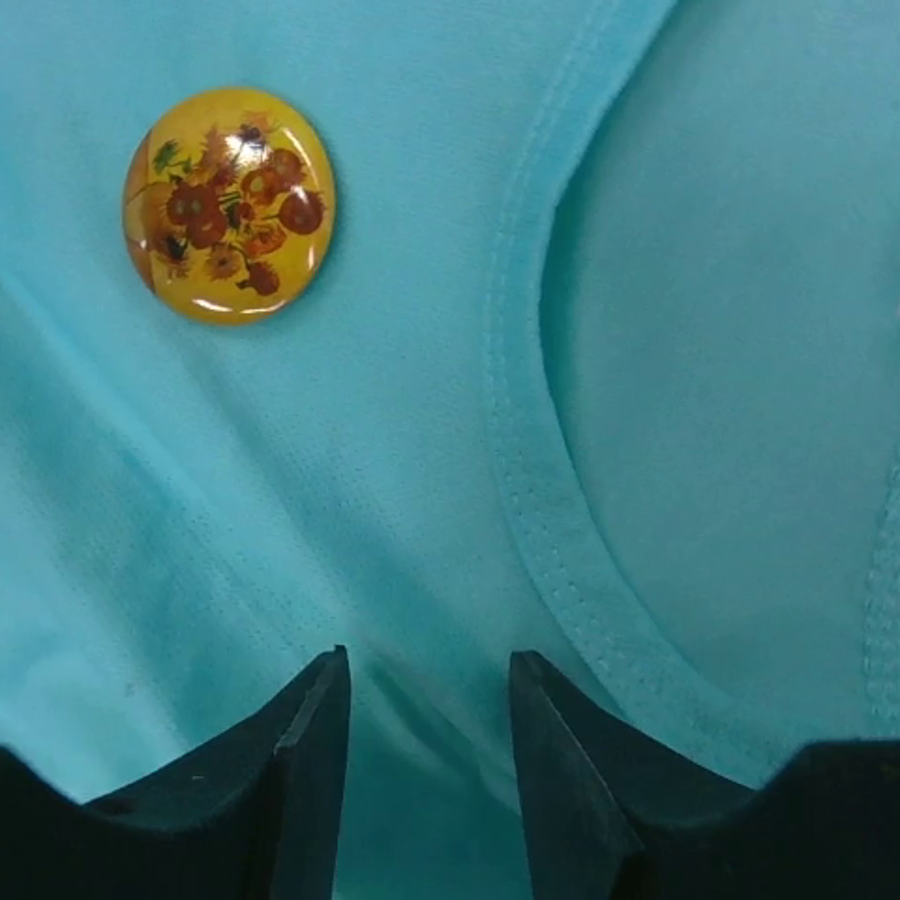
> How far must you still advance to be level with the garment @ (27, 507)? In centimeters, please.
4.0 centimeters.
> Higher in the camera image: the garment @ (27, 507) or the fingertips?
The garment @ (27, 507).
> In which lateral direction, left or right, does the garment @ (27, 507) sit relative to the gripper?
Left.
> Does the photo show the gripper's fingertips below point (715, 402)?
Yes.
